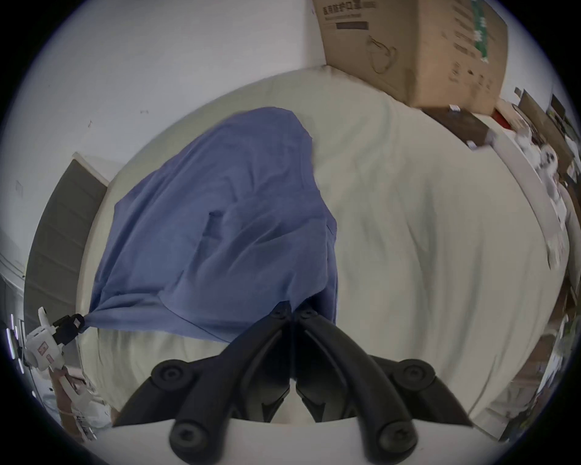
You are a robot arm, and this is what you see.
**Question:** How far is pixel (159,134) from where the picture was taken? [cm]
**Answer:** Depth: 64.8 cm.

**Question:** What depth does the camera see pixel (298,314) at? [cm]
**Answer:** The depth is 8.7 cm.

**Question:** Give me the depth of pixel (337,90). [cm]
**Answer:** The depth is 36.5 cm.

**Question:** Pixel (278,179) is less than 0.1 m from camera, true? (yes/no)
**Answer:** No

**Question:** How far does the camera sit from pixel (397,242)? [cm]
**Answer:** Depth: 16.9 cm.

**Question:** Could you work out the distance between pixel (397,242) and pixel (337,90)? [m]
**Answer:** About 0.449 m, straight-line.

